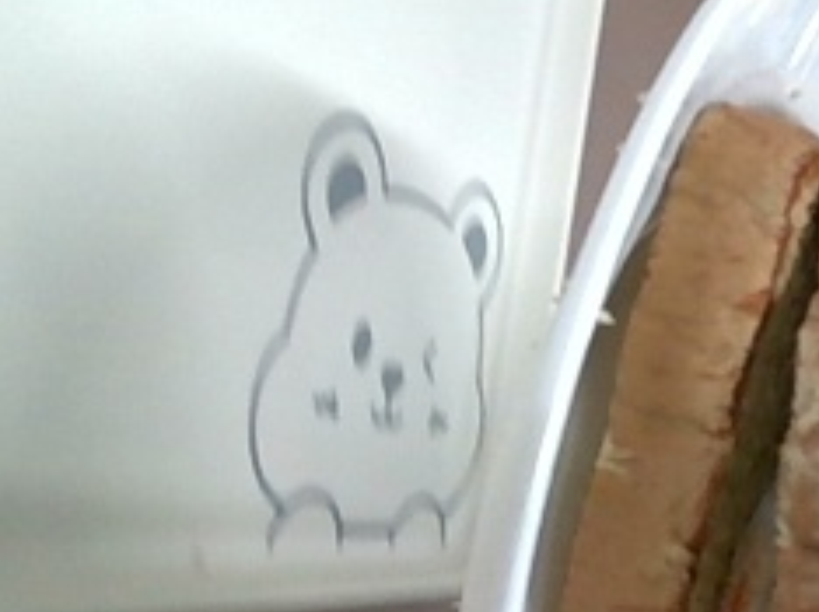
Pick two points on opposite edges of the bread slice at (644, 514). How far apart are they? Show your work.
Actual size ≈ 1.9 cm
Endpoints: (584, 501), (738, 534)
Size in pixels = √((738 - 584)² + (534 - 501)²) = 157 px
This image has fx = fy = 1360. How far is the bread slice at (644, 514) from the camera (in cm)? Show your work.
Distance = focal length × actual size / size in pixels = 1360 × 1.9 / 157 = 16.5 cm
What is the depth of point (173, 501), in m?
0.27
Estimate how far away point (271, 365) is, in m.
0.30
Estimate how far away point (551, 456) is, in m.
0.14
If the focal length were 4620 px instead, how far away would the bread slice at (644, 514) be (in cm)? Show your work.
Distance = focal length × actual size / size in pixels = 4620 × 1.9 / 157 = 55.9 cm
